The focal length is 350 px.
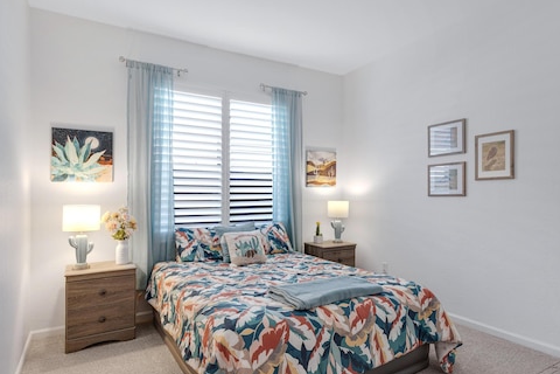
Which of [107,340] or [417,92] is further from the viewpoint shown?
[417,92]

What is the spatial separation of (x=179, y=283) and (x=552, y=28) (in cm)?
374

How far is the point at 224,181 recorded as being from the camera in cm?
419

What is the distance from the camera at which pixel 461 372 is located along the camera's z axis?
2508 millimetres

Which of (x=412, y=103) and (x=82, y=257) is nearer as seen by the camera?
(x=82, y=257)

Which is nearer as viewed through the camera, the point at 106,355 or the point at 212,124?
the point at 106,355

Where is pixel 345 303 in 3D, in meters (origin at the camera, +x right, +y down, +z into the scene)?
(0.43, 0.75, 2.21)

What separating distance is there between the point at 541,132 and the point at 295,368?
2.79 m

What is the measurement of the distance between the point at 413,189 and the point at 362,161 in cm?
97

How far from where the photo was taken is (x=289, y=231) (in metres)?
4.48

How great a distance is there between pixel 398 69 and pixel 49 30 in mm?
3766

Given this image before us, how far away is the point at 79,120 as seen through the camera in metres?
3.55

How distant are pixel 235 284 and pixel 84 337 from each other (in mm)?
1448

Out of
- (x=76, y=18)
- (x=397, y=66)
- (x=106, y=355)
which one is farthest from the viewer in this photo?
(x=397, y=66)

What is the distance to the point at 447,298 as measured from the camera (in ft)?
12.0

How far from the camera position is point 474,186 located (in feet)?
11.2

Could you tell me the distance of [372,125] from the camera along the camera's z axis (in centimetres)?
469

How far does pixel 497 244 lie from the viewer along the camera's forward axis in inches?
126

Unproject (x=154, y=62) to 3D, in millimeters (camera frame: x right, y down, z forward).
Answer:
(-1366, -1354, 3912)

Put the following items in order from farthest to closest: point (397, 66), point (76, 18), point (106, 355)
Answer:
point (397, 66)
point (76, 18)
point (106, 355)

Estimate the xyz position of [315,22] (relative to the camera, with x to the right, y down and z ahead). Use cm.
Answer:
(38, -169, 366)

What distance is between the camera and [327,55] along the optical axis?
14.7 ft

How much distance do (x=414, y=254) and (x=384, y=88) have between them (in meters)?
2.14
